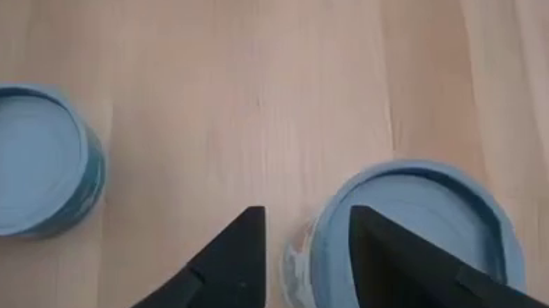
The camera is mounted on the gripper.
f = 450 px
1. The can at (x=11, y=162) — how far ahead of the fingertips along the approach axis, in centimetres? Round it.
Something like 8 centimetres.
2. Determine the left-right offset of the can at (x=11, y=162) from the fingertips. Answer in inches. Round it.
Around 5 inches to the left.
